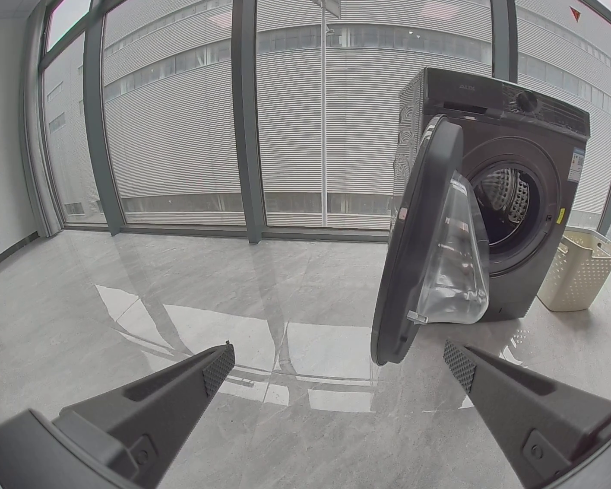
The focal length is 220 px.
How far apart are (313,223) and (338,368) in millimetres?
999

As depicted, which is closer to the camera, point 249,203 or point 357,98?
point 357,98

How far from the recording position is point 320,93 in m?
1.099

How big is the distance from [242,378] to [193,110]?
1528 millimetres

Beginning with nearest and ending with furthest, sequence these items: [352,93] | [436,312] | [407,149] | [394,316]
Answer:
1. [394,316]
2. [436,312]
3. [407,149]
4. [352,93]

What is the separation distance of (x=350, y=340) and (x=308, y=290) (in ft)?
1.074

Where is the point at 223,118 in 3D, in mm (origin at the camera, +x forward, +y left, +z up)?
(1259, 531, 777)

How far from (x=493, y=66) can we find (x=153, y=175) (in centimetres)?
243.0

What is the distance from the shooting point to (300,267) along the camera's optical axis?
1187 millimetres

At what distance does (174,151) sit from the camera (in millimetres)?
1430

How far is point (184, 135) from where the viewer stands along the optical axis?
1361 mm

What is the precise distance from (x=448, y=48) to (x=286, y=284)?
1553mm

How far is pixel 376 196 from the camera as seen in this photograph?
132.4 cm

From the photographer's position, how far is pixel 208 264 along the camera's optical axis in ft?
4.147

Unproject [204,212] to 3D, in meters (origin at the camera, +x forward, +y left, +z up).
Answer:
(1.625, 0.767, 0.231)

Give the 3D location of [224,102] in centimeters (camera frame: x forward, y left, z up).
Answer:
(120.6, 52.2, 86.4)

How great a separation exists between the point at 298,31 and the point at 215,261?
1405 mm

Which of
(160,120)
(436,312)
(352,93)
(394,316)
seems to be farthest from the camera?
(160,120)

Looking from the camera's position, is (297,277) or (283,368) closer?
(283,368)

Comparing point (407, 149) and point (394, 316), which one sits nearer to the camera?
point (394, 316)

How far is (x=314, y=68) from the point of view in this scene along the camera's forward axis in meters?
1.036

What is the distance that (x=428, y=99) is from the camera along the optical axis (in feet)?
1.382

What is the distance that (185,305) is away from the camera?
0.959m
